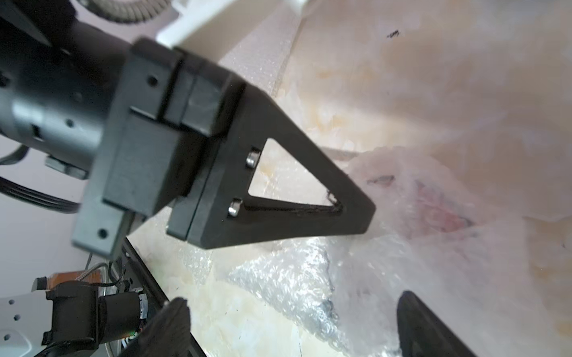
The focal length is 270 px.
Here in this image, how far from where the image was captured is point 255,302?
334 millimetres

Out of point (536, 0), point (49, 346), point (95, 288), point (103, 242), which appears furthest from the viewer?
point (95, 288)

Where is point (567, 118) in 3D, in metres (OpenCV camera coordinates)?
(0.196, -0.039, 0.179)

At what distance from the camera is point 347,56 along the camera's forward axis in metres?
0.30

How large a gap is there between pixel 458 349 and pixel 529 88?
0.705 ft

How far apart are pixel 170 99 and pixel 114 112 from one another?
0.02 m

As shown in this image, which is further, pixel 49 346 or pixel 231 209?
pixel 49 346

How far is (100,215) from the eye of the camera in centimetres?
9.2

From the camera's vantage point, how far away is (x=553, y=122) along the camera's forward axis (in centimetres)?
18.3

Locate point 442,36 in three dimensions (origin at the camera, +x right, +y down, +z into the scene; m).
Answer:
(0.146, -0.124, 0.239)

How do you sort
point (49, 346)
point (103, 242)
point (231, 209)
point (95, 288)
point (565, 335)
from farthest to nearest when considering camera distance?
point (95, 288) > point (49, 346) > point (565, 335) > point (231, 209) > point (103, 242)

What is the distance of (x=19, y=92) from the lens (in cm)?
10.5

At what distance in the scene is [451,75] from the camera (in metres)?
0.23

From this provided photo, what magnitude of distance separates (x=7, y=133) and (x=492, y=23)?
1.060ft

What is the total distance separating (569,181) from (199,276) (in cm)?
41.6

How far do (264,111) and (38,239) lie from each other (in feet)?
2.48

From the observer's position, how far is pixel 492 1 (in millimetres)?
216

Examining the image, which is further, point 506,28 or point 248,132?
point 506,28

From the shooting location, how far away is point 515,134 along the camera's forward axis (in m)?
0.20

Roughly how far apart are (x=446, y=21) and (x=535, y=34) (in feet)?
0.23

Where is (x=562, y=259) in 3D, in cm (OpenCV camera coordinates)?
(18.0, 4.9, 17.3)

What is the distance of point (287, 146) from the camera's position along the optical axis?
118 mm

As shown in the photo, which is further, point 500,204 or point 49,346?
point 49,346
